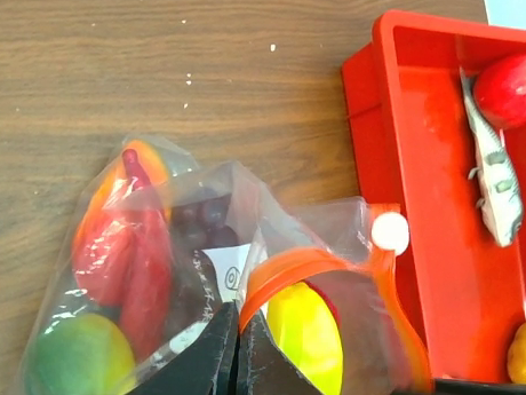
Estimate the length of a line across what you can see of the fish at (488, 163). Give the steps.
Physical span ≈ 21.3 cm
Edges: (462, 69), (511, 243)
Span in pixels = √((511 − 462)² + (243 − 69)²) = 181 px
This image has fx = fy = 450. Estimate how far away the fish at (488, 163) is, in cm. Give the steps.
Depth = focal length × physical span ÷ span in pixels = 450 × 21.3 ÷ 181 = 53.0 cm
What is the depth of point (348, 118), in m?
0.447
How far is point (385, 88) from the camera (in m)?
0.377
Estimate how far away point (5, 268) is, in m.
0.297
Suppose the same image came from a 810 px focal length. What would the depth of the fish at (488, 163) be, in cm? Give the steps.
Depth = focal length × physical span ÷ span in pixels = 810 × 21.3 ÷ 181 = 95.3 cm
